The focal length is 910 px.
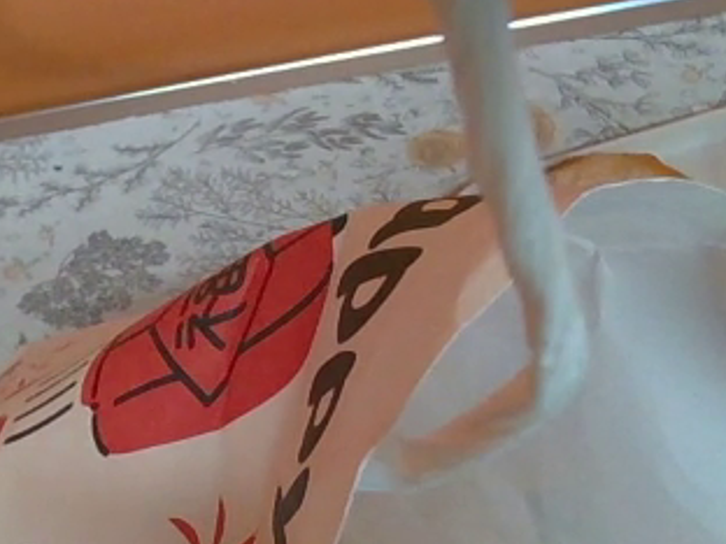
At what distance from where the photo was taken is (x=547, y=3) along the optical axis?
0.552 m

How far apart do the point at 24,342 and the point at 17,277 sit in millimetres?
41

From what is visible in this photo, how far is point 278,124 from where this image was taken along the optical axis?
48.8 cm

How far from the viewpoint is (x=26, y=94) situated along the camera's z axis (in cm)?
53.0

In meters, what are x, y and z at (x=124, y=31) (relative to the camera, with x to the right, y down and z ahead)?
(-0.136, -0.136, 0.513)

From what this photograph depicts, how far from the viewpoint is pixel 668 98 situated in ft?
1.583

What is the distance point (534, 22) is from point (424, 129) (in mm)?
113

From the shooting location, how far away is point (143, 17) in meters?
0.509

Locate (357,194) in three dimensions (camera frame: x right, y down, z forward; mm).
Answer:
(-4, -38, 454)

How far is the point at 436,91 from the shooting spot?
49.7cm

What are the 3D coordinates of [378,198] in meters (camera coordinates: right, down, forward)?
(0.006, -0.035, 0.452)

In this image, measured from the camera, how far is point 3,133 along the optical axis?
50.4 cm

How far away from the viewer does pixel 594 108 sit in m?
0.481

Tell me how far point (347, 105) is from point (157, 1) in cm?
12.2

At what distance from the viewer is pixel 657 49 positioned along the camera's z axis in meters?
0.505

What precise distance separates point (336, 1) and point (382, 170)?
0.399ft
